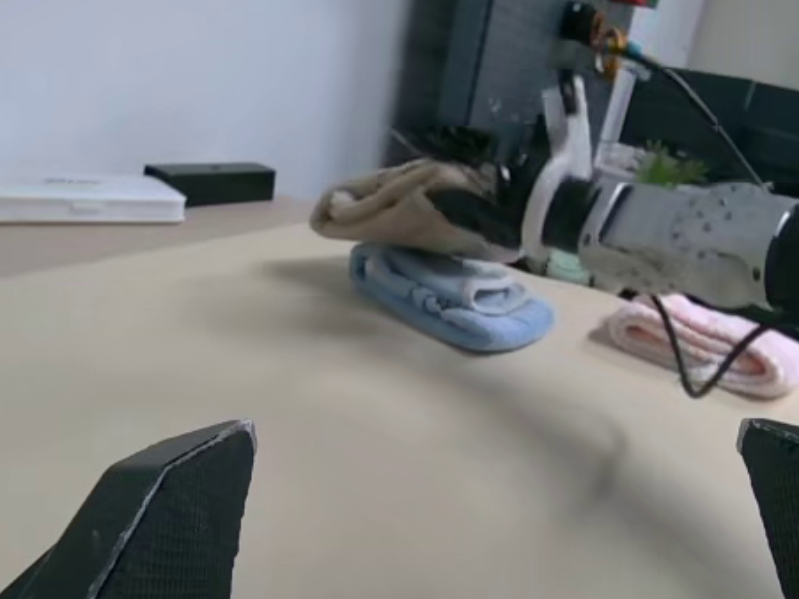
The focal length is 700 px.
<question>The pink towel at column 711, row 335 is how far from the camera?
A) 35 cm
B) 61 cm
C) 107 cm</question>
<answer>B</answer>
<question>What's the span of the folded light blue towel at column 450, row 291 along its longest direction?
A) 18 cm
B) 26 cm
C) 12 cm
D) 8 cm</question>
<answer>A</answer>
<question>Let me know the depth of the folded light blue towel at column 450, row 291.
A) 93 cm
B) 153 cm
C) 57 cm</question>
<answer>C</answer>
